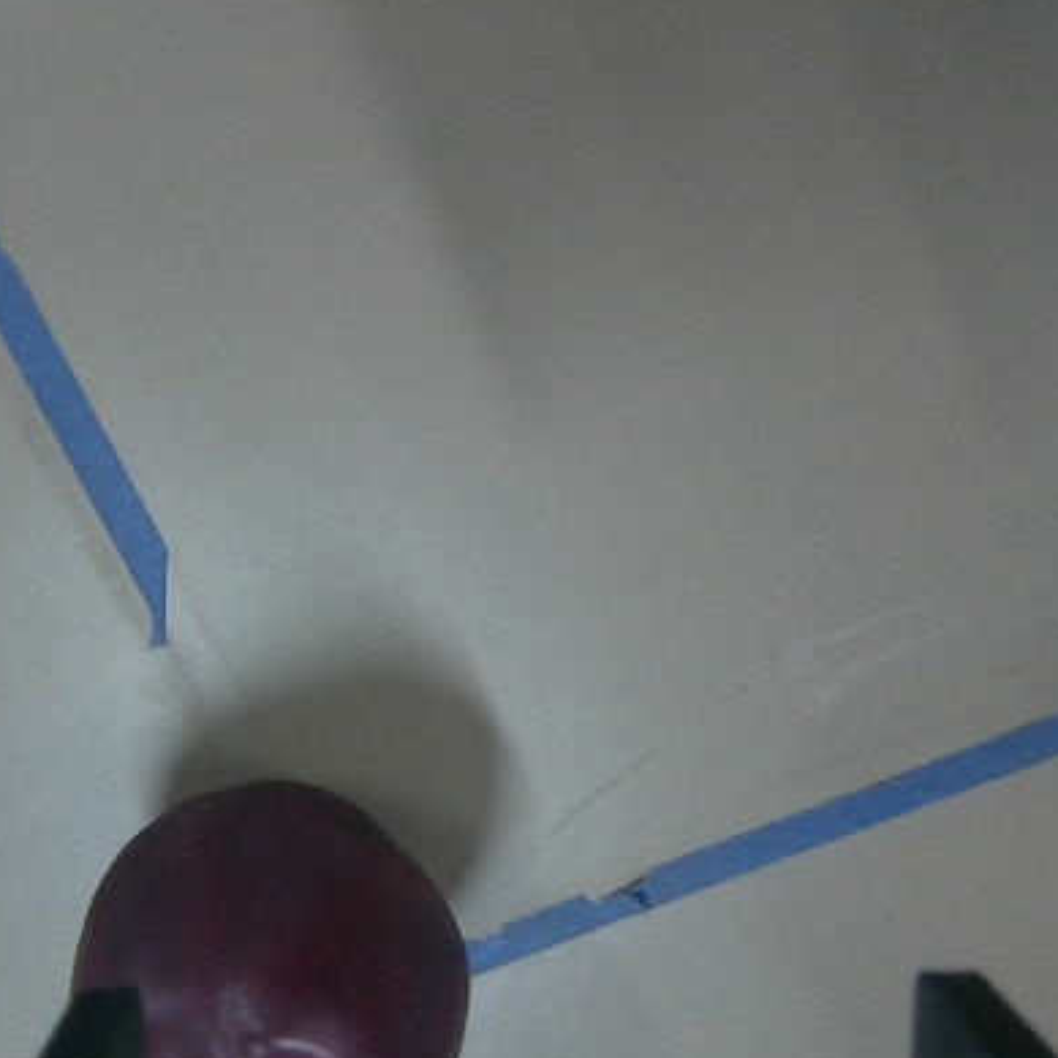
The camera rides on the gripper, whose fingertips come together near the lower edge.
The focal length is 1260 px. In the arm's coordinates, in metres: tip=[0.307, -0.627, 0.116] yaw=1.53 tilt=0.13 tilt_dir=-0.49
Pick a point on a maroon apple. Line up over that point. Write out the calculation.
Maroon apple: at (292, 953)
Going straight down, the gripper lands at: (512, 694)
Gap right in the picture ≈ -0.041 m
Gap up in the picture ≈ -0.029 m
Picture right, in the arm's axes = (cos(yaw), sin(yaw)) = (cos(1.53), sin(1.53)) = (0.041, 0.999)
Picture up, in the arm's axes = (-sin(yaw), cos(yaw)) = (-0.999, 0.041)
Move = gap right × picture right + gap up × picture up = -0.041 × (0.041, 0.999) + (-0.029) × (-0.999, 0.041) = (0.027, -0.042) m
New position = tip + move = (0.307, -0.627) + (0.027, -0.042) = (0.334, -0.669) m
Distance to move = √(0.027² + (-0.042)²) = 0.050 m
Lined up already (within 0.02 m)? 0.050 ≥ 0.02, so no
